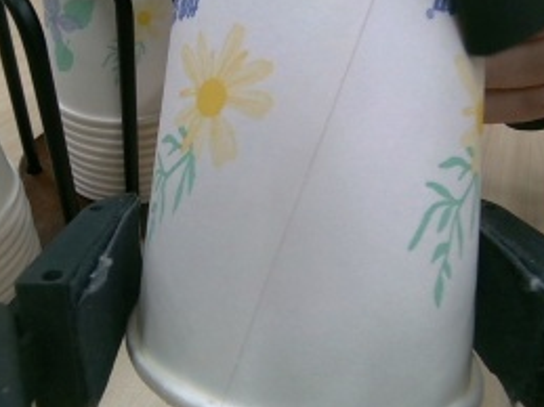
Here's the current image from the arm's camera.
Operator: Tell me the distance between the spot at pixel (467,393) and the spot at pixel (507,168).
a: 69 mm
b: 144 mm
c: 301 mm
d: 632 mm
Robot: c
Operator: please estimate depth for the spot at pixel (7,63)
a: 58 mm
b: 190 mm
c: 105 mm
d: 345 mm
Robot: b
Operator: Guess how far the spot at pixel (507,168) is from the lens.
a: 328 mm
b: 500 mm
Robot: a
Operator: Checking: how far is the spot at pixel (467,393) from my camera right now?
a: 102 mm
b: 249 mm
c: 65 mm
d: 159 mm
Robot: c
